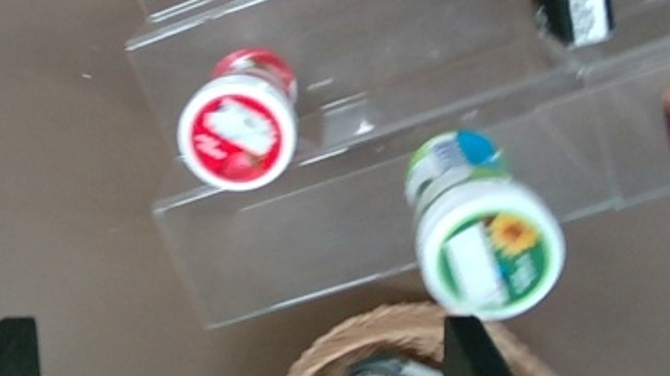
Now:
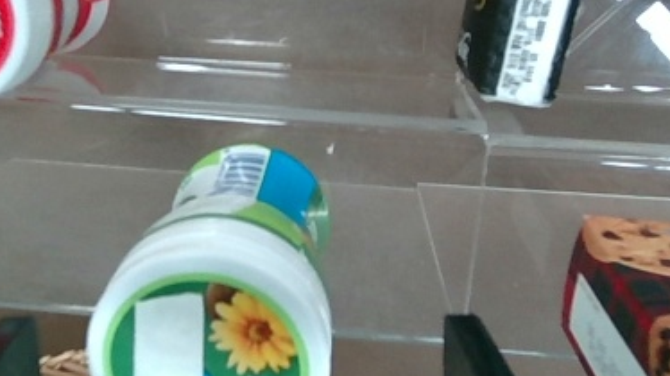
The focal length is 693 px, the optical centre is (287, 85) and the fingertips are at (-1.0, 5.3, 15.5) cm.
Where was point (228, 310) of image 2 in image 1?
[494, 227]
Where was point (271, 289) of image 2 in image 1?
[512, 206]
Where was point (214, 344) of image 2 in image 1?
[493, 248]
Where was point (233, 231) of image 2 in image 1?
[474, 187]
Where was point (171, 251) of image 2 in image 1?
[450, 211]
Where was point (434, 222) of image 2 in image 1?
[568, 134]
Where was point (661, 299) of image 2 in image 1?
out of view
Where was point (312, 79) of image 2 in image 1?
[446, 75]
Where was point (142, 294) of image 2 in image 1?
[446, 239]
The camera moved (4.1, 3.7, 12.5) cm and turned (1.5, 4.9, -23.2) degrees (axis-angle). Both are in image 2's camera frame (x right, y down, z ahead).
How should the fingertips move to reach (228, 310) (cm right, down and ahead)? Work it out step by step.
Same point in image 1: (494, 227)
Lens distortion: small
Corrected for the turn = (494, 227) rotated by (-1.5, -4.9, 23.2) degrees = (359, 301)
Parallax in x = 359 − 228 = 131 px
Pixels from centre = 359 − 287 = 72 px
Depth = (focal length × move right − pixels from centre × move ahead) / parallax = (693 × 4.1 − 72 × 12.5) / 131 = (2841.3 − 900) / 131 = 1941.3 / 131 = 14.8 cm
Right of the camera = (x − centre x) × depth / focal length = (228 − 287) × 14.8 / 693 = -1.3 cm
Down from the camera = (y − centre y) × depth / focal length = (310 − 85) × 14.8 / 693 = 4.8 cm
Offset = (right, down, depth) − fingertips = (-1.3, 4.8, 14.8) − (-1.0, 5.3, 15.5) = (-0.3, -0.5, -0.7) cm
Is that point where the fingertips would close? yes
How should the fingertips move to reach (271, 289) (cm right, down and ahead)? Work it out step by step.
Same point in image 1: (512, 206)
Lens distortion: small
Corrected for the turn = (512, 206) rotated by (-1.5, -4.9, 23.2) degrees = (383, 288)
Parallax in x = 383 − 271 = 112 px
Pixels from centre = 383 − 287 = 96 px
Depth = (focal length × move right − pixels from centre × move ahead) / parallax = (693 × 4.1 − 96 × 12.5) / 112 = (2841.3 − 1200) / 112 = 1641.3 / 112 = 14.7 cm
Right of the camera = (x − centre x) × depth / focal length = (271 − 287) × 14.7 / 693 = -0.3 cm
Down from the camera = (y − centre y) × depth / focal length = (289 − 85) × 14.7 / 693 = 4.3 cm
Offset = (right, down, depth) − fingertips = (-0.3, 4.3, 14.7) − (-1.0, 5.3, 15.5) = (0.7, -1.0, -0.8) cm
Is that point where the fingertips would close? maybe
